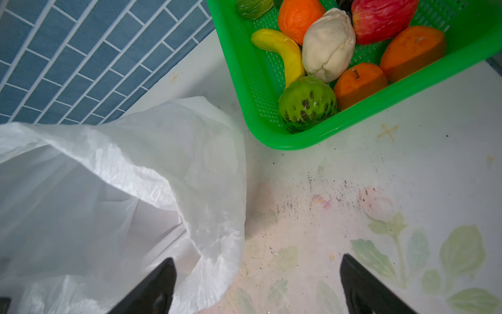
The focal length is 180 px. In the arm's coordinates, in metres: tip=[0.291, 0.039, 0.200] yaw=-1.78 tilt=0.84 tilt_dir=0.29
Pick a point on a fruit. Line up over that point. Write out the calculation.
Fruit: at (325, 46)
Going straight down, the gripper lands at: (314, 230)
Gap right in the image ≈ 0.045 m
Gap up in the image ≈ 0.216 m
Image right, in the arm's axes = (cos(yaw), sin(yaw)) = (cos(-1.78), sin(-1.78)) = (-0.208, -0.978)
Image up, in the arm's axes = (-sin(yaw), cos(yaw)) = (0.978, -0.208)
Move = gap right × image right + gap up × image up = 0.045 × (-0.208, -0.978) + 0.216 × (0.978, -0.208) = (0.202, -0.089) m
Goal = tip + move = (0.291, 0.039) + (0.202, -0.089) = (0.493, -0.050) m
Distance to move = √(0.202² + (-0.089)²) = 0.221 m
Lined up before the move (within 0.02 m)? 0.221 ≥ 0.02, so no
